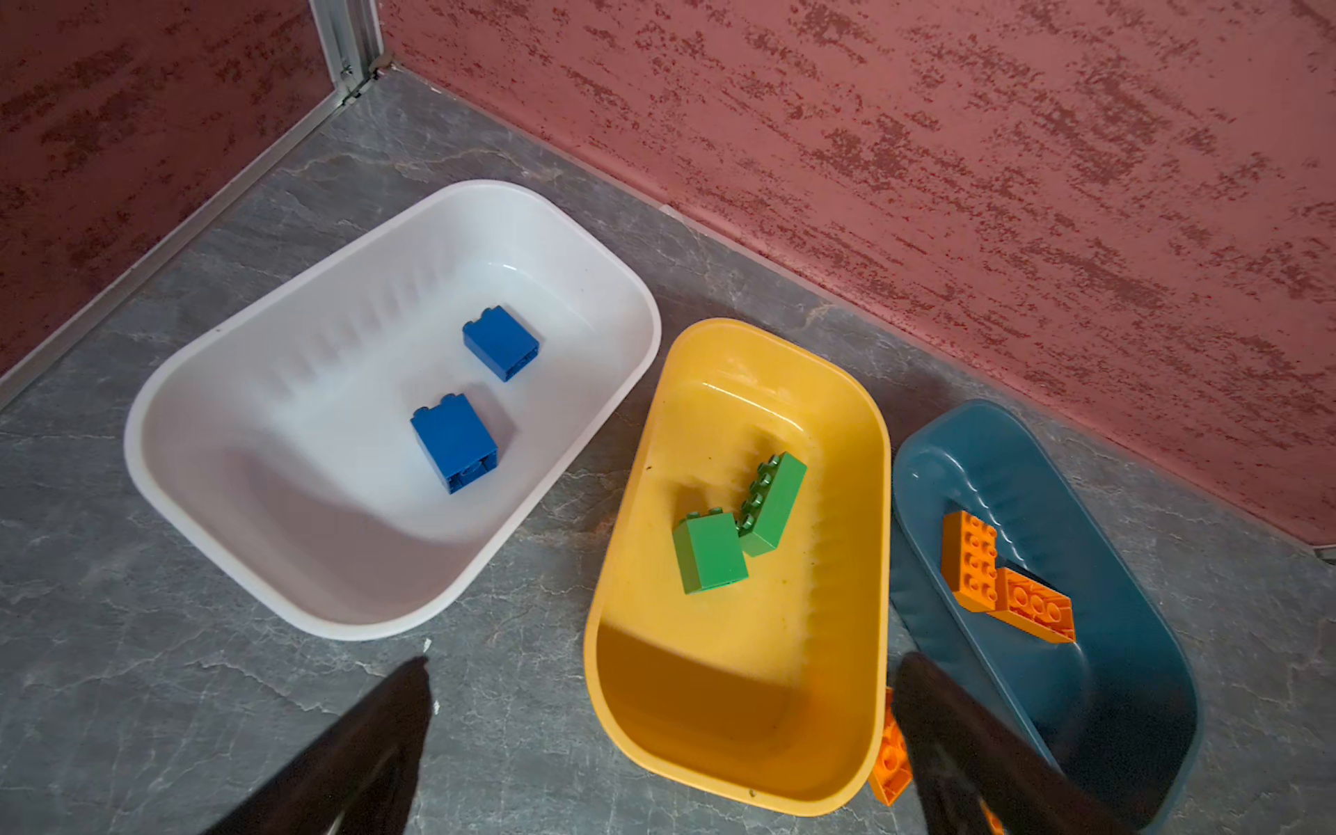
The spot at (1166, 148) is 8.0 in above the table.
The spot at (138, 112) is 0.9 in above the table.
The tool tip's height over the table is 7.9 in.
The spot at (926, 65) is 6.8 in above the table.
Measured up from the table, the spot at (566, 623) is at 0.0 in.
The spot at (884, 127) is 5.1 in above the table.
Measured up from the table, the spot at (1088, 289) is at 4.2 in.
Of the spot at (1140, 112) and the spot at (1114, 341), the spot at (1140, 112) is higher.
